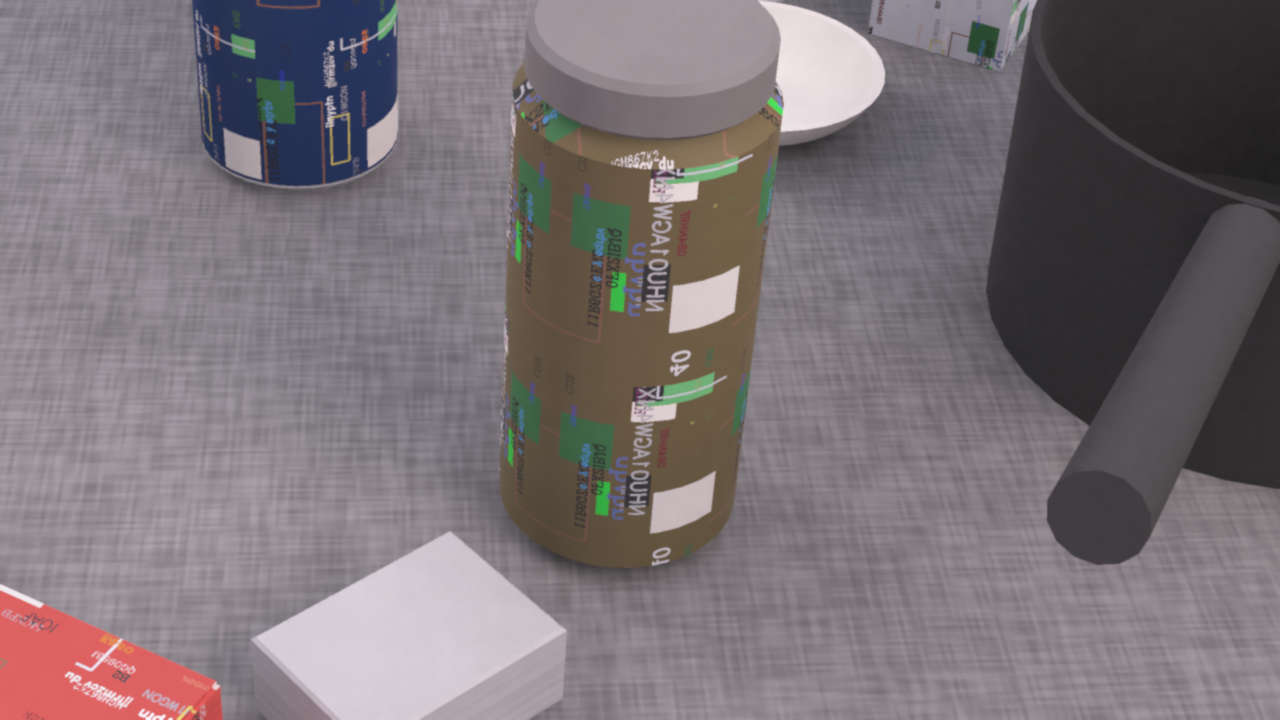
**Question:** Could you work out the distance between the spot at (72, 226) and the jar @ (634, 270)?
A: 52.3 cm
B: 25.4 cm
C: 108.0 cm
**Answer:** B

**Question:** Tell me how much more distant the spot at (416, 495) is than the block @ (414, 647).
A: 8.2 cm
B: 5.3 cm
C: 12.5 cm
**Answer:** A

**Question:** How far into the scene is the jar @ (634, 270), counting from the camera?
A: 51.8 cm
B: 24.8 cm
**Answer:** A

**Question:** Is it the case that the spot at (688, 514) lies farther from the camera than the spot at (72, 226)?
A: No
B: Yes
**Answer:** A

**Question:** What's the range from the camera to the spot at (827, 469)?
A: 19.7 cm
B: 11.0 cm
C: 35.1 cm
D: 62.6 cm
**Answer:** D

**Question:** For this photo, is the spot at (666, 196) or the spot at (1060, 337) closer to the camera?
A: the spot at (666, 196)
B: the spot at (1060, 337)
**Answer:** A

